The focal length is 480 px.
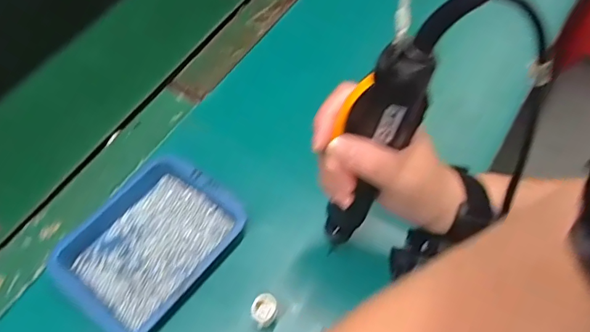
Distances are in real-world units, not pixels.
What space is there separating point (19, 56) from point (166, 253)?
0.49m

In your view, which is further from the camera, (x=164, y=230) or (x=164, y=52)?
(x=164, y=52)

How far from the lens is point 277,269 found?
1.498 feet

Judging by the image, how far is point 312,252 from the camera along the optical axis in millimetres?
469

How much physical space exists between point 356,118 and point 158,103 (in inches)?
11.49

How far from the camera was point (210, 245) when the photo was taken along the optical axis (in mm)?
447

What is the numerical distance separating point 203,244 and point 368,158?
218 mm

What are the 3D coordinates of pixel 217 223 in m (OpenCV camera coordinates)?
(-0.074, 0.055, 0.460)

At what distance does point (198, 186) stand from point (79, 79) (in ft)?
0.73

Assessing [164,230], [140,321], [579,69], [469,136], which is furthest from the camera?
[579,69]

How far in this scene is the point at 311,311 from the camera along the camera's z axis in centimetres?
43.3

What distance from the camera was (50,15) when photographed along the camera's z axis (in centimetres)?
74.1

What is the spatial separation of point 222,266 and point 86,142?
25.8cm

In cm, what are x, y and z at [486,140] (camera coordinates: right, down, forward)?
(21.9, -2.9, 55.4)

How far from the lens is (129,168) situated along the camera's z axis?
50.8 cm

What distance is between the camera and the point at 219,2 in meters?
0.64

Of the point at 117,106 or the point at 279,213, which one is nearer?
the point at 279,213

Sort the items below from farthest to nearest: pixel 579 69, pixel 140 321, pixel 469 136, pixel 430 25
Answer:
pixel 579 69 → pixel 469 136 → pixel 140 321 → pixel 430 25

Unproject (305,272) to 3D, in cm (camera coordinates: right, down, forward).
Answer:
(1.0, 10.1, 45.6)

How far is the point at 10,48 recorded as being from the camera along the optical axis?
0.74 m

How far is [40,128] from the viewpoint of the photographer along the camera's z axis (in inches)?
21.82

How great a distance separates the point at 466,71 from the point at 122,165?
0.38m

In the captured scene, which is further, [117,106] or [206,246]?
[117,106]
